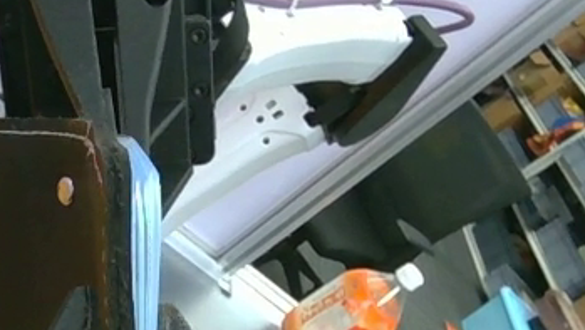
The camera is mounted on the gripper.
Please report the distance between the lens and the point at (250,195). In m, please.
0.959 metres
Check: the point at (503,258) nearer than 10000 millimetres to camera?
yes
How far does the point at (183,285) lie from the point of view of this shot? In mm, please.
912 millimetres
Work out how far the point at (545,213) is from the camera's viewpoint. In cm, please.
540.0 centimetres
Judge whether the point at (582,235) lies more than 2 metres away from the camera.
yes
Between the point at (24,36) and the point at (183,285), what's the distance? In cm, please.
72.4 centimetres
